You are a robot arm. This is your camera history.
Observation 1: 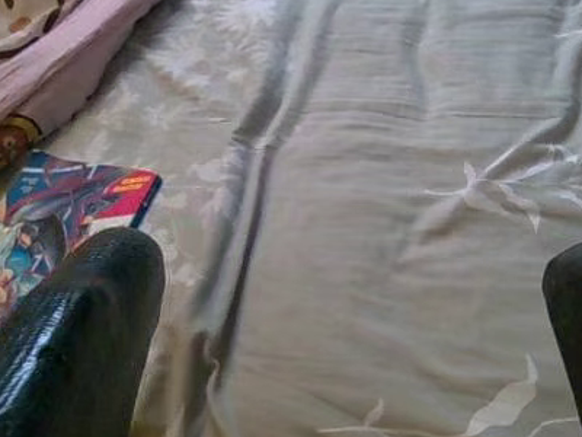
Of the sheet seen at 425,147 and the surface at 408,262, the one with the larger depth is the sheet seen at 425,147.
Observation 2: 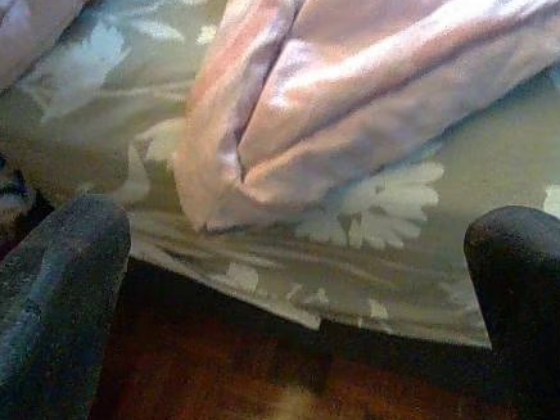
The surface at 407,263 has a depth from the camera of 33.1cm.
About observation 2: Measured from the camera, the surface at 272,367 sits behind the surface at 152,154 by 32.0cm.
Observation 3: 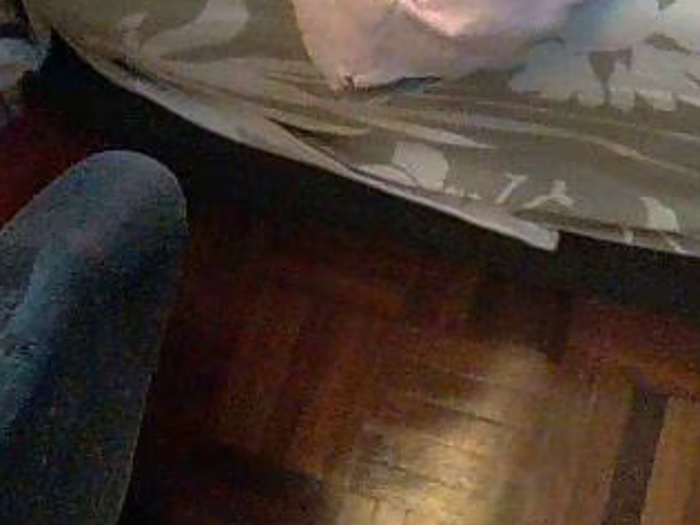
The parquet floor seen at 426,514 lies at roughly 65.2cm from the camera.
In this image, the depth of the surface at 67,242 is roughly 7.9cm.
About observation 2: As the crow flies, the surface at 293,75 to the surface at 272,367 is 48.2cm.
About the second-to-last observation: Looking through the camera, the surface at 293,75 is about 26.5cm away.
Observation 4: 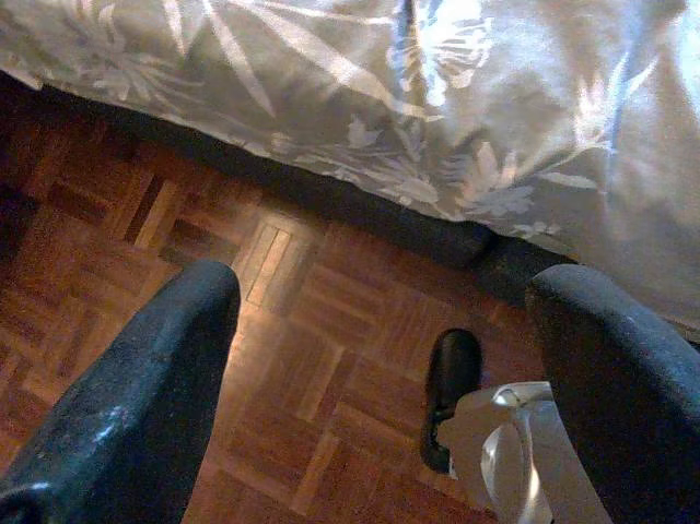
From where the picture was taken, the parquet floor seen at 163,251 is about 73.6cm away.
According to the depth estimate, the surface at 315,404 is 68.0cm from the camera.
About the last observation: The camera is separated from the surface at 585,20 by 24.1cm.
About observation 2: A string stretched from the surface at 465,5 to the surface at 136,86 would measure 20.8cm.
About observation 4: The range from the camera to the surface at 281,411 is 68.5cm.
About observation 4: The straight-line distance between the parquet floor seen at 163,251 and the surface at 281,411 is 32.9cm.
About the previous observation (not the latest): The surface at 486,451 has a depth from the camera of 65.0cm.
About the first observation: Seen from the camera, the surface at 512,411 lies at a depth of 37.4cm.
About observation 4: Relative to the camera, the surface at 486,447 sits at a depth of 32.3cm.
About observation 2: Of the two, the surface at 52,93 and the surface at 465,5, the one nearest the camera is the surface at 465,5.
